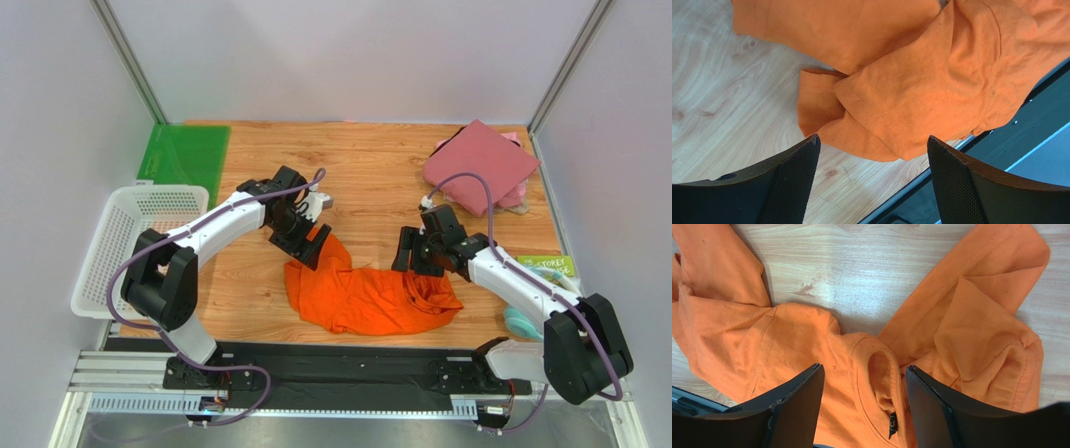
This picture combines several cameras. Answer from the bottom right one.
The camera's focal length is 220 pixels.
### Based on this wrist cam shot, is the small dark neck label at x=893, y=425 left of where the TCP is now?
no

